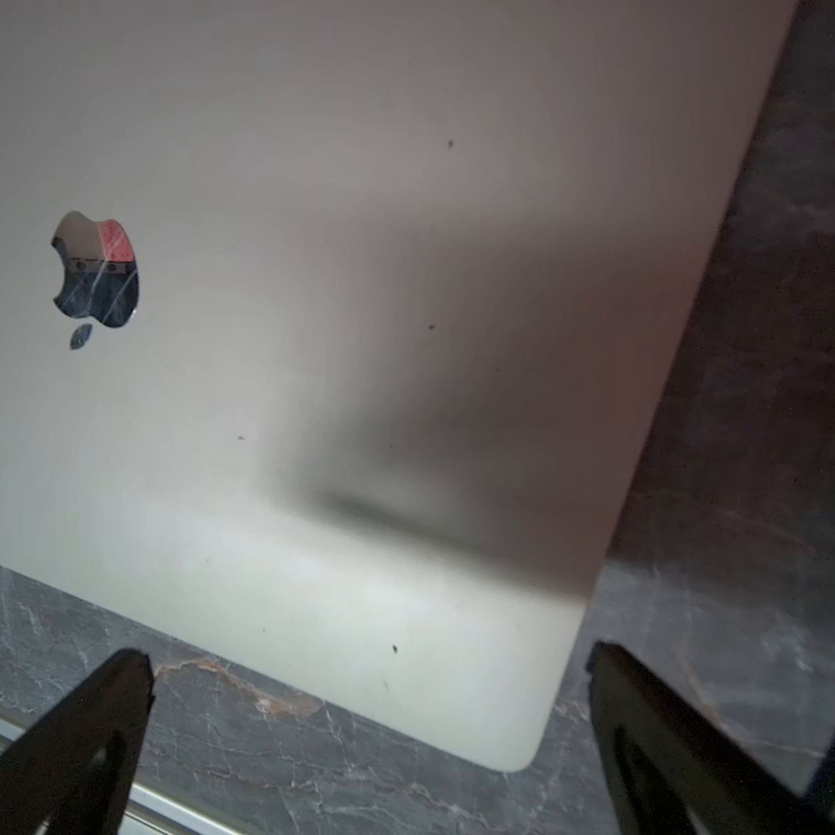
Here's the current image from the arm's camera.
Left or right: which way must the jaws travel to line up with the apple logo?

left

Along the hand's up/down axis, how far is the apple logo from the gripper's pointing line, in millimetres?

Shift 66 millimetres up to line up.

Estimate how much forward motion is left before the fingertips come level with the apple logo. (in millimetres)

80 millimetres in the pointing direction.

